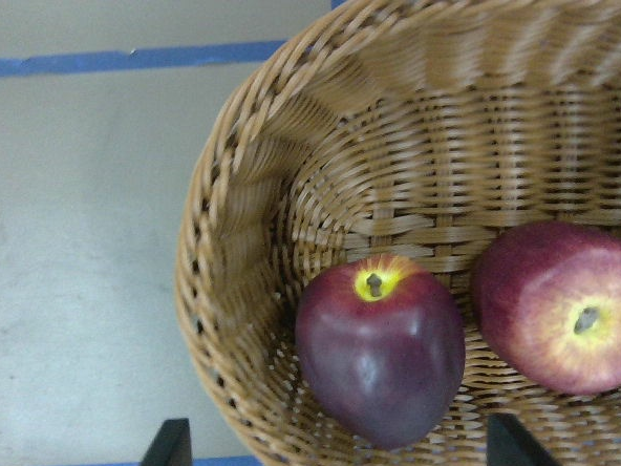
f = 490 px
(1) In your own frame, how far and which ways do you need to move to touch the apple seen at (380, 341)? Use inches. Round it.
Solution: 1 inch to the right / 1 inch up / 2 inches forward
